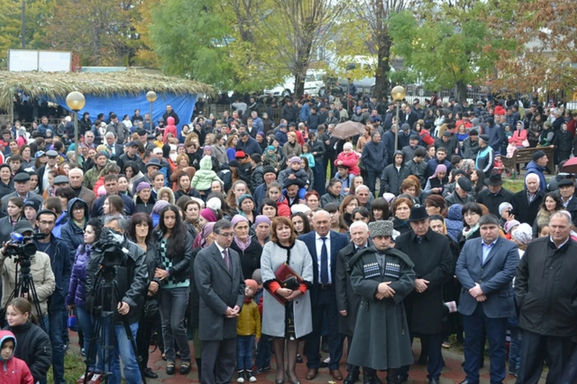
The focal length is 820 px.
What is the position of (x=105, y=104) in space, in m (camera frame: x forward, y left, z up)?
(32.94, 7.36, 3.52)

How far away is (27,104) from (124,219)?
23985 mm

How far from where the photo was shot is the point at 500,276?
319 inches

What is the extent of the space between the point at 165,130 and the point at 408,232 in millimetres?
14765

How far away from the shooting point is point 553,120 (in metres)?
25.4

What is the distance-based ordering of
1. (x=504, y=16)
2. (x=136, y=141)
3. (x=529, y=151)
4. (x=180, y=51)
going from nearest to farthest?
(x=136, y=141) < (x=529, y=151) < (x=504, y=16) < (x=180, y=51)

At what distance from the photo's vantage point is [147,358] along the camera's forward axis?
28.5ft

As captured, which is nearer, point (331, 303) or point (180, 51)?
point (331, 303)

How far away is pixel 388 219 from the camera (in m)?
9.75

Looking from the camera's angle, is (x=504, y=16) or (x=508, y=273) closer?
(x=508, y=273)

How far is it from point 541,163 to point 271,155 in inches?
213

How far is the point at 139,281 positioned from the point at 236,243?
4.43 feet

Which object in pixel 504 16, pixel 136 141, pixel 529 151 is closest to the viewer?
pixel 136 141

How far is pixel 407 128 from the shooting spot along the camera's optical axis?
19.4 metres

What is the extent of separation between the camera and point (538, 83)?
81.3 ft

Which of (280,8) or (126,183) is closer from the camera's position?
(126,183)

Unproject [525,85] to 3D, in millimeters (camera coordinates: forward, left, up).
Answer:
(25125, -7300, 3268)

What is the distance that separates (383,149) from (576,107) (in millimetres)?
22646

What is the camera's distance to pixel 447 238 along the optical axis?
8.67m

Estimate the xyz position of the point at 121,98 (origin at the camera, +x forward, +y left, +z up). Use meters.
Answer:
(33.56, 6.85, 3.85)

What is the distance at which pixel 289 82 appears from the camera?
149 ft

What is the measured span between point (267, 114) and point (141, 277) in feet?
86.1

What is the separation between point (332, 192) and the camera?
11.9m
